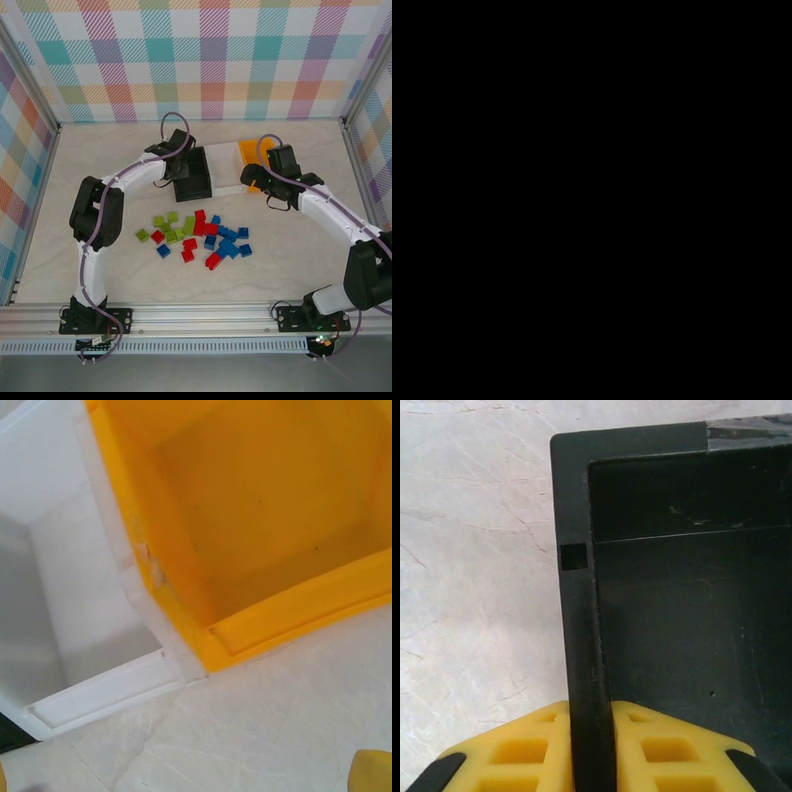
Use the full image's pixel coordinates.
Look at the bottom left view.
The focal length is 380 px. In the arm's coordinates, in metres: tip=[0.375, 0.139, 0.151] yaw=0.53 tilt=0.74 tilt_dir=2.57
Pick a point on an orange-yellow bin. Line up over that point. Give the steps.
Orange-yellow bin: at (299, 613)
Spot straight below the gripper: (265, 729)
Offset right in the picture ≈ 0.027 m
Offset up in the picture ≈ 0.055 m
Picture right, in the arm's axes = (cos(yaw), sin(yaw)) = (cos(0.53), sin(0.53)) = (0.863, 0.506)
Picture up, in the arm's axes = (-sin(yaw), cos(yaw)) = (-0.506, 0.863)
Move = offset right * picture right + offset up * picture up = 0.027 * (0.863, 0.506) + 0.055 * (-0.506, 0.863) = (-0.005, 0.061) m
New position = tip + move = (0.375, 0.139) + (-0.005, 0.061) = (0.370, 0.200) m
Distance to move = sqrt((-0.005)^2 + 0.061^2) = 0.061 m
Already lined up (within 0.02 m)? 0.061 >= 0.02, so no
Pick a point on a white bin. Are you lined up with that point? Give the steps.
White bin: at (96, 687)
Spot straight below the gripper: (265, 729)
Offset right in the picture ≈ -0.087 m
Offset up in the picture ≈ 0.026 m
Picture right, in the arm's axes = (cos(yaw), sin(yaw)) = (cos(0.53), sin(0.53)) = (0.863, 0.506)
Picture up, in the arm's axes = (-sin(yaw), cos(yaw)) = (-0.506, 0.863)
Move = offset right * picture right + offset up * picture up = -0.087 * (0.863, 0.506) + 0.026 * (-0.506, 0.863) = (-0.088, -0.022) m
New position = tip + move = (0.375, 0.139) + (-0.088, -0.022) = (0.287, 0.117) m
Distance to move = sqrt((-0.088)^2 + (-0.022)^2) = 0.091 m
Lined up (within 0.02 m)? 0.091 >= 0.02, so no
